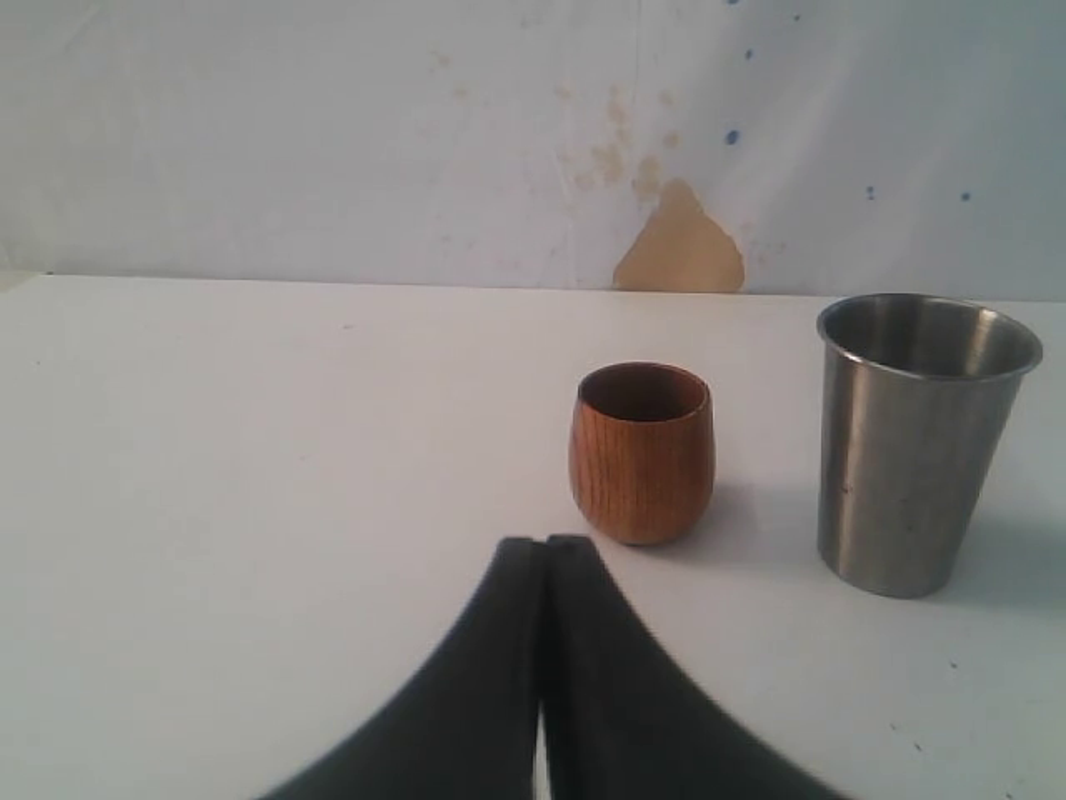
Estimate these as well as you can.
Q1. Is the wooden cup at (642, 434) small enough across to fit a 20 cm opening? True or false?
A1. True

